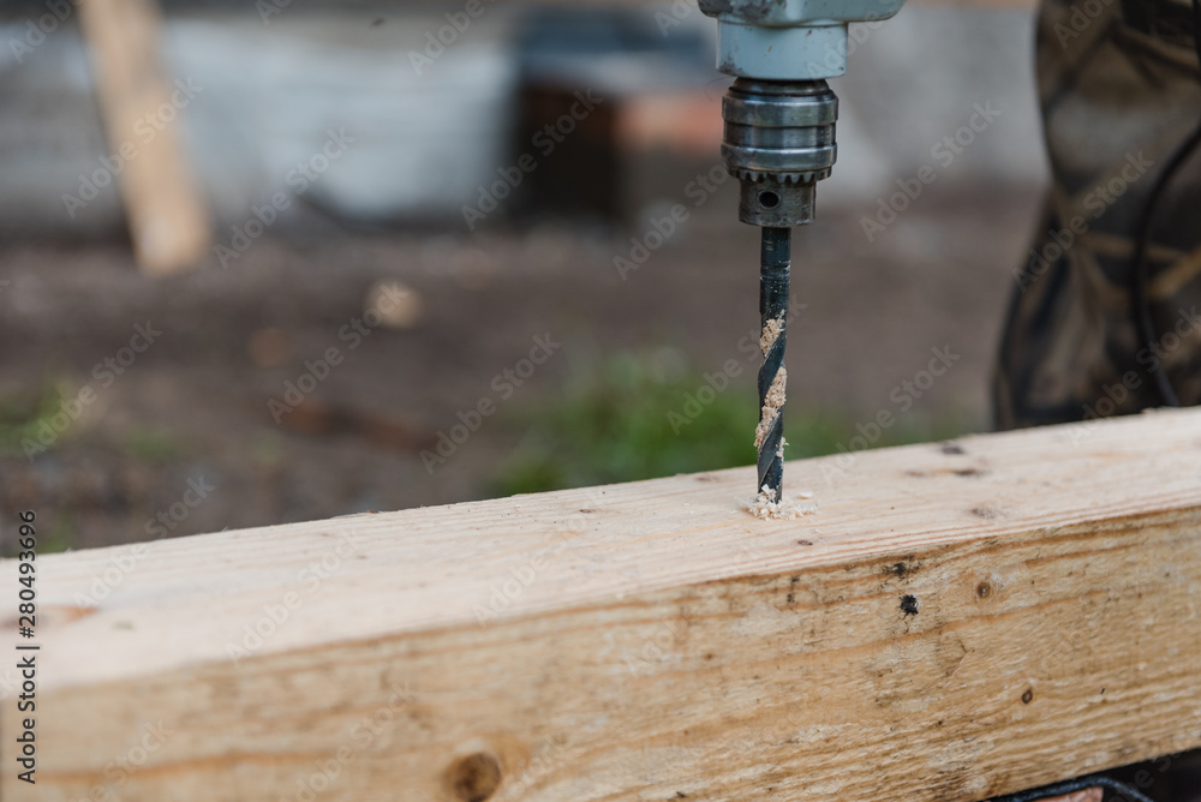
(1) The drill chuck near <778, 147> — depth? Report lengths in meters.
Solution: 0.603 m
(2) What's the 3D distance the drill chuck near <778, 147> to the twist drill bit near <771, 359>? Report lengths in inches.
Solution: 3.4 in
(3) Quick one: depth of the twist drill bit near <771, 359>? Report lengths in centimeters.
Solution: 64.0 cm
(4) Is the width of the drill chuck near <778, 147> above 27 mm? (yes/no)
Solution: Yes
